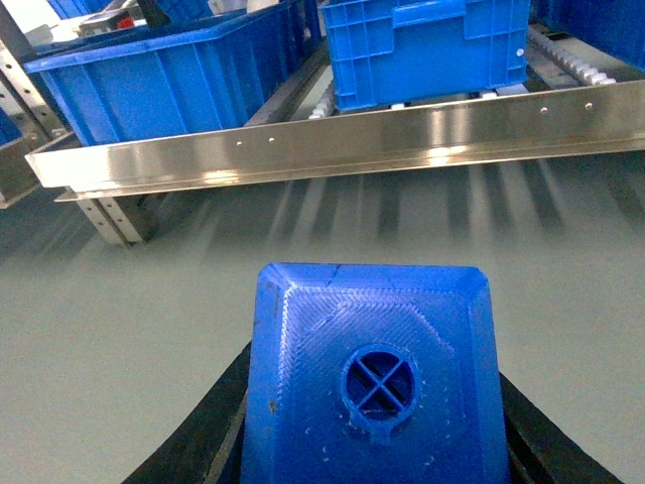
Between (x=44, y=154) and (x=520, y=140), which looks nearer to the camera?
(x=520, y=140)

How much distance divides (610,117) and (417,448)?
27.22 inches

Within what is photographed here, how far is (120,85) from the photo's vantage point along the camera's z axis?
0.679 metres

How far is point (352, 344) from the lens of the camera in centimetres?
6.6

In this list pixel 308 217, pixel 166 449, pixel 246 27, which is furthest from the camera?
pixel 308 217

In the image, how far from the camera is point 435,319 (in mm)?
67

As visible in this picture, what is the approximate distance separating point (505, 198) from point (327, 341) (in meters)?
1.041

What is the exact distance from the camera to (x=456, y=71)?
0.659 metres

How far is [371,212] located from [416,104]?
41.0 centimetres

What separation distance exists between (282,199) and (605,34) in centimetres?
82.5

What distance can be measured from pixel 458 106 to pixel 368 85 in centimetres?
17.9

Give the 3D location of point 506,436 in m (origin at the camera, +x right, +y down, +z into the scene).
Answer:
(0.028, 0.030, 0.065)

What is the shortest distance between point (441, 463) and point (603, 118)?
68.7 centimetres

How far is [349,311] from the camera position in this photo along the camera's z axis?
0.068m

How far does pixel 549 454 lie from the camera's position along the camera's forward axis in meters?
0.062

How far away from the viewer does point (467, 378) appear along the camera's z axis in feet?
0.214

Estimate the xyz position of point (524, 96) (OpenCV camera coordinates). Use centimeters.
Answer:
(27.2, -21.8, 56.8)

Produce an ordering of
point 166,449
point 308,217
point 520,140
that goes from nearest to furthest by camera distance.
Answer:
point 166,449 → point 520,140 → point 308,217

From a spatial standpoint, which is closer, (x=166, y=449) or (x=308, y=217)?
(x=166, y=449)

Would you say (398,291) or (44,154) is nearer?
(398,291)

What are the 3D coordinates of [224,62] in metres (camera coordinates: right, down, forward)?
(-0.170, -0.303, 0.648)

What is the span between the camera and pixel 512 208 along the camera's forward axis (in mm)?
973

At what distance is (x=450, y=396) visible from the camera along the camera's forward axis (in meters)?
0.065
